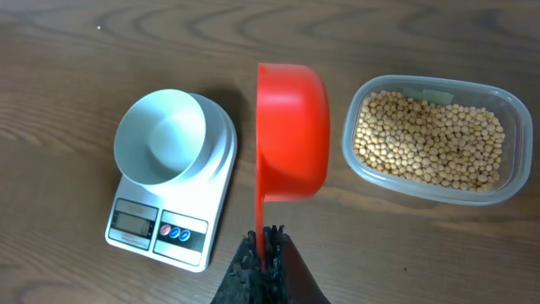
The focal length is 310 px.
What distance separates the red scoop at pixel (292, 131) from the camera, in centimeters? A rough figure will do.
It's roughly 9cm from the lens.

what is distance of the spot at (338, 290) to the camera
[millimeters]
I'd say 337mm.

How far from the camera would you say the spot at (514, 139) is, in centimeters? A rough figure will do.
I'd say 29cm.

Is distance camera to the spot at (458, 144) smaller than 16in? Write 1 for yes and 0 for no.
1

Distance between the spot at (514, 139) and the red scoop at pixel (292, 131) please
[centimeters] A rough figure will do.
It's about 30cm.

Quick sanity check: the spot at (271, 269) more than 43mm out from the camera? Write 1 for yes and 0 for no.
1

